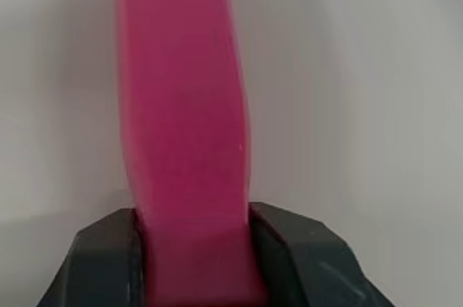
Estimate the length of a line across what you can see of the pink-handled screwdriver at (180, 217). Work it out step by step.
Physical size ≈ 1.5 cm
Endpoints: (139, 221), (246, 211)
Size in pixels = √((246 − 139)² + (221 − 211)²) = 107 px
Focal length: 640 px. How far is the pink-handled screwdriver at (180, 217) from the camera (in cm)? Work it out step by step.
Distance from the camera = focal length × physical size ÷ size in pixels = 640 × 1.5 ÷ 107 = 9.0 cm
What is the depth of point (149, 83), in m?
0.10
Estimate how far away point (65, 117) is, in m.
0.11
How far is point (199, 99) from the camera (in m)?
0.10
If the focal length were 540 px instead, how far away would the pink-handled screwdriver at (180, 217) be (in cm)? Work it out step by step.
Distance from the camera = focal length × physical size ÷ size in pixels = 540 × 1.5 ÷ 107 = 7.6 cm
